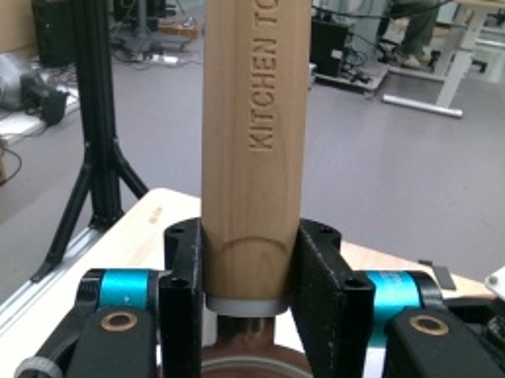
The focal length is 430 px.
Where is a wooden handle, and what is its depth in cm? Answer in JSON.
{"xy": [257, 34], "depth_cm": 9.1}
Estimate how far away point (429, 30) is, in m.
3.355
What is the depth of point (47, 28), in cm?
260.5
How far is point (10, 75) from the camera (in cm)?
204.8
